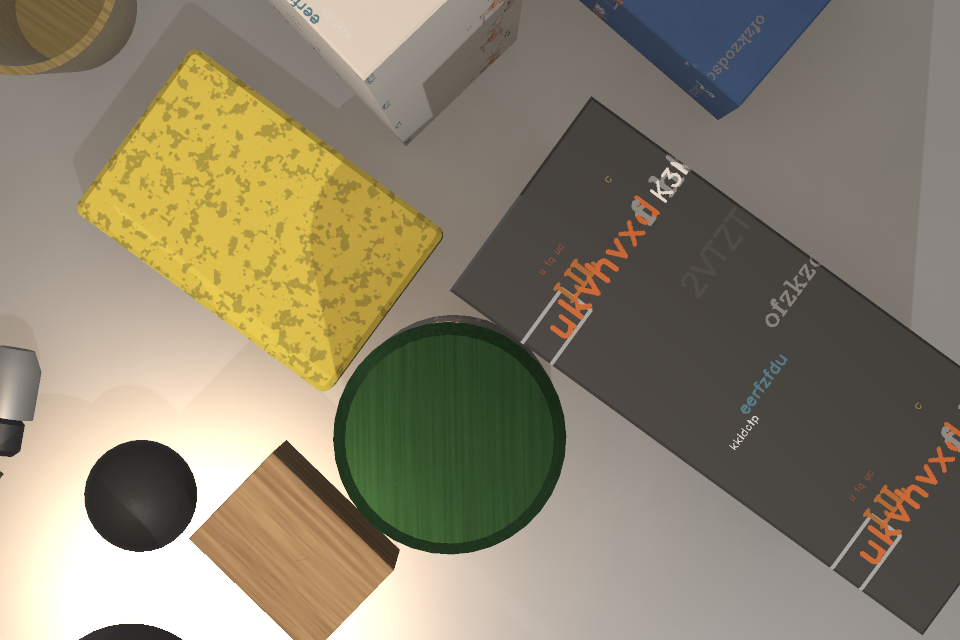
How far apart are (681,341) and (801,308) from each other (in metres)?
0.03

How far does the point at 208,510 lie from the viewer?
816mm

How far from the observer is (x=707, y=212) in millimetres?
591

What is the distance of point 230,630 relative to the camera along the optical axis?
2.680 ft

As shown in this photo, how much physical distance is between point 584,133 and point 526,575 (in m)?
0.27

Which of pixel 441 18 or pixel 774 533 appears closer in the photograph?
pixel 441 18

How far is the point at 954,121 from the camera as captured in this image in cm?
81.2

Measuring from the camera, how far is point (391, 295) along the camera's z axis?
0.79 metres

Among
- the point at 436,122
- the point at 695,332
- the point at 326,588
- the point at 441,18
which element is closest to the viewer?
the point at 441,18

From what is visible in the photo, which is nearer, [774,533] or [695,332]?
[695,332]

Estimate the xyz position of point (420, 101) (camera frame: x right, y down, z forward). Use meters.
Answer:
(-0.019, -0.068, 0.700)

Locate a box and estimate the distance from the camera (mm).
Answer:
(735, 357), 591 mm

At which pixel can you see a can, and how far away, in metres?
[450, 435], 0.705 metres

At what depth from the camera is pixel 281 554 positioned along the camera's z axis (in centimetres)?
76.1

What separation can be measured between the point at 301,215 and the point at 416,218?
0.04 meters

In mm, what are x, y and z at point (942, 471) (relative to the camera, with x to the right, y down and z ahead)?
(123, 40, 592)

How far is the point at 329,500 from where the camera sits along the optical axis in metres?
0.78

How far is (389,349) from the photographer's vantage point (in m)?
0.71

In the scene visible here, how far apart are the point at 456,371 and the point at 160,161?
0.501ft
